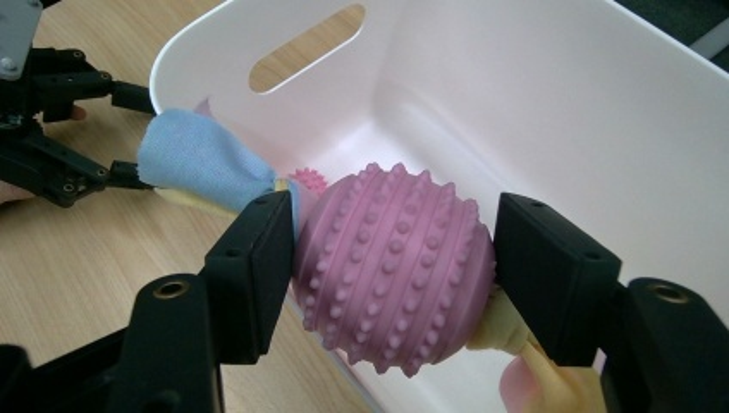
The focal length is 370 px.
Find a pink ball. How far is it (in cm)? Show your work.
Location: (392, 271)
Opposite edges: (300, 240), (487, 298)
Apparent size = sqrt((487 - 300)^2 + (298 - 240)^2) = 196 px
Physical size ≈ 5.0 cm
Distance from the camera = focal length * physical size / apparent size = 370 * 5.0 / 196 = 9.4 cm
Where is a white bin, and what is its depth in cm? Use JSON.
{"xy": [537, 98], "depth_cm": 22.4}
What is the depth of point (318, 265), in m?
0.091
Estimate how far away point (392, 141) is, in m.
0.303
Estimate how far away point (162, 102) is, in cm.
14.9
